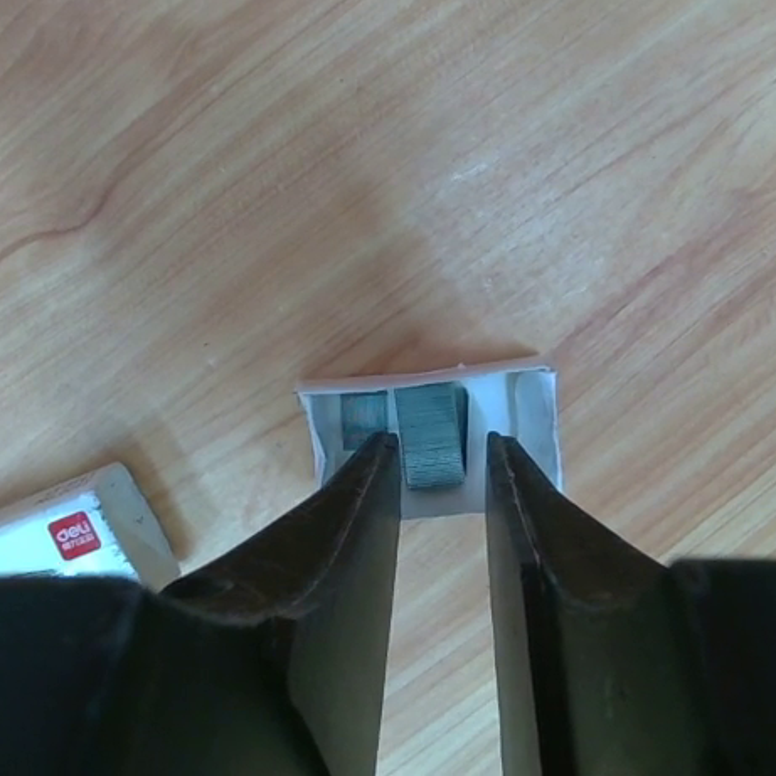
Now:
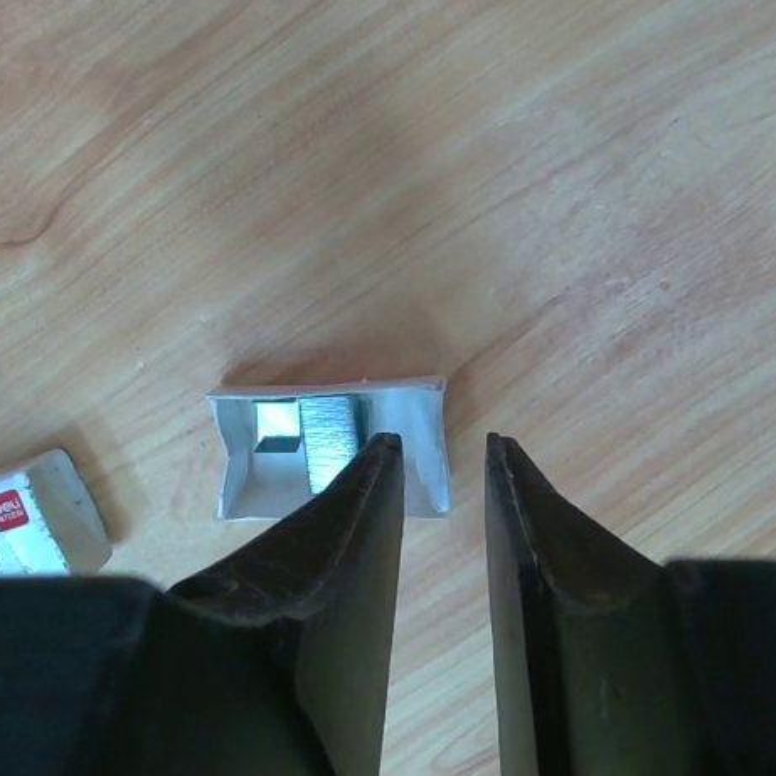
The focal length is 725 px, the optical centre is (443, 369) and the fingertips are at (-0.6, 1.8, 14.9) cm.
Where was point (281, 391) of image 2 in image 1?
[369, 382]
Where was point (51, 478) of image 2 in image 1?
[108, 496]
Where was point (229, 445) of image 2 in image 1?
[322, 443]
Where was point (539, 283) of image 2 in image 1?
[640, 253]
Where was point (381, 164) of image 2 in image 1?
[476, 130]
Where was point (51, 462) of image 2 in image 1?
[107, 477]
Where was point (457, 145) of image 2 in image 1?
[556, 108]
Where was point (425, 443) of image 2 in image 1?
[533, 427]
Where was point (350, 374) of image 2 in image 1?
[444, 360]
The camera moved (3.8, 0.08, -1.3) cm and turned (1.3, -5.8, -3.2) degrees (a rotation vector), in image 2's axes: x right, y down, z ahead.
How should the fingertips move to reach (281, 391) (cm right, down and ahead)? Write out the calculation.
Same point in image 1: (369, 382)
Lens distortion: small
With the camera's turn undone = (369, 382) rotated by (-1.3, 5.8, 3.2) degrees = (442, 396)
Disparity in x = 442 − 281 = 161 px
Pixels from centre = 442 − 443 = -1 px
Depth = (focal length × move right − pixels from centre × move ahead) ÷ disparity = (725 × 3.8 − (-1) × (-1.3)) ÷ 161 = (2755 − 1.3) ÷ 161 = 2753.7 ÷ 161 = 17.1 cm
Right of the camera = (x − centre x) × depth ÷ focal length = (281 − 443) × 17.1 ÷ 725 = -3.8 cm
Down from the camera = (y − centre y) × depth ÷ focal length = (391 − 369) × 17.1 ÷ 725 = 0.5 cm
From the fingertips = (right, down, depth) − fingertips = (-3.8, 0.5, 17.1) − (-0.6, 1.8, 14.9) = (-3.2, -1.3, 2.2) cm
If I closed now, would that point be between the fingertips? no
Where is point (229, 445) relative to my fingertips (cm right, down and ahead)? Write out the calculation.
Same point in image 1: (322, 443)
Lens distortion: small
With the camera's turn undone = (322, 443) rotated by (-1.3, 5.8, 3.2) degrees = (392, 454)
Disparity in x = 392 − 229 = 163 px
Pixels from centre = 392 − 443 = -51 px
Depth = (focal length × move right − pixels from centre × move ahead) ÷ disparity = (725 × 3.8 − (-51) × (-1.3)) ÷ 163 = (2755 − 66.3) ÷ 163 = 2688.7 ÷ 163 = 16.5 cm
Right of the camera = (x − centre x) × depth ÷ focal length = (229 − 443) × 16.5 ÷ 725 = -4.9 cm
Down from the camera = (y − centre y) × depth ÷ focal length = (445 − 369) × 16.5 ÷ 725 = 1.7 cm
From the fingertips = (right, down, depth) − fingertips = (-4.9, 1.7, 16.5) − (-0.6, 1.8, 14.9) = (-4.3, -0.1, 1.6) cm
If I closed now, would that point be between the fingertips? maybe
